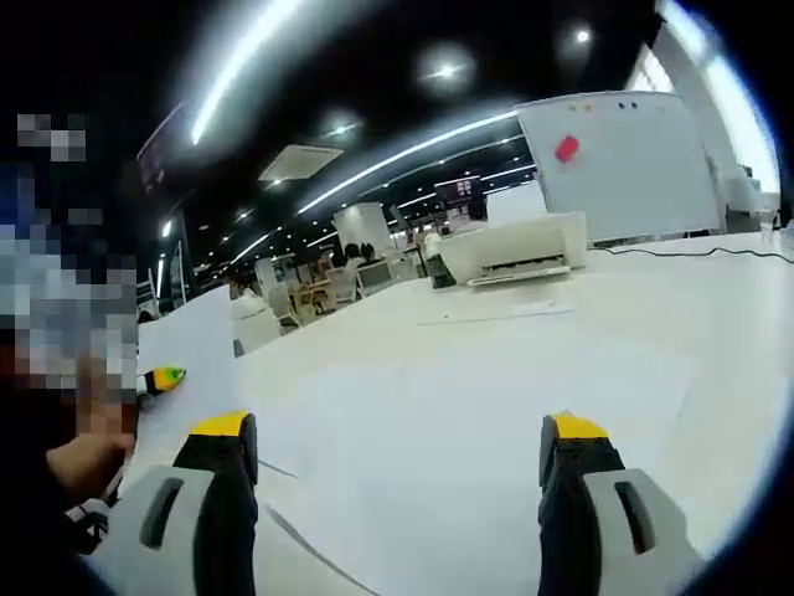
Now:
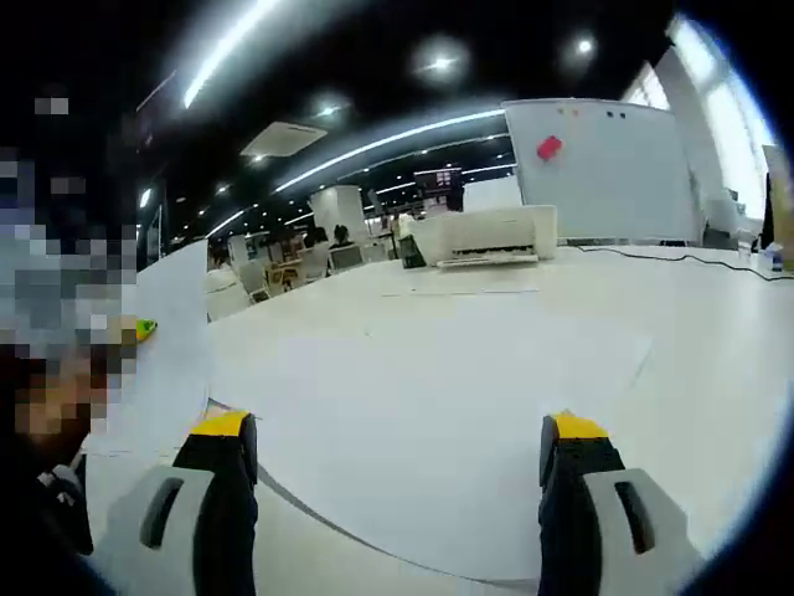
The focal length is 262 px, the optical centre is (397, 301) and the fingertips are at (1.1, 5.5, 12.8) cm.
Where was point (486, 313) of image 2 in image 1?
[523, 342]
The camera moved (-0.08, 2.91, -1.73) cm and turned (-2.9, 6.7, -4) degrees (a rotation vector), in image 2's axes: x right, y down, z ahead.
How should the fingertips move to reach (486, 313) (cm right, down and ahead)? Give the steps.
In image 1: (523, 342)
Lens distortion: too large to triangulate
Estimated depth ≈ 33.2 cm
Right of the camera ≈ 11.8 cm
Down from the camera ≈ 1.5 cm
From the fingertips = (right, down, depth) − fingertips = (11.8, 1.5, 33.2) − (1.1, 5.5, 12.8) = (10.7, -4.0, 20.4) cm
If I closed now, would that point be between the fingertips? no
